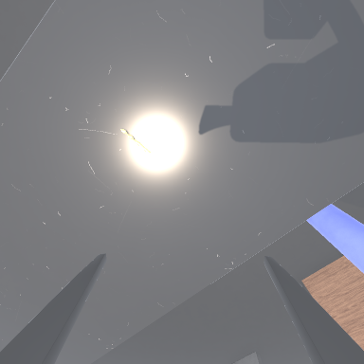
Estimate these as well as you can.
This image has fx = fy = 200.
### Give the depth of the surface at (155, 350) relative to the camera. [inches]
70.1 inches

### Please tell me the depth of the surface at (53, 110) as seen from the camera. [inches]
12.9 inches

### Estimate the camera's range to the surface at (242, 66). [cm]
29.7 centimetres

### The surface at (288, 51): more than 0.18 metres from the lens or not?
yes

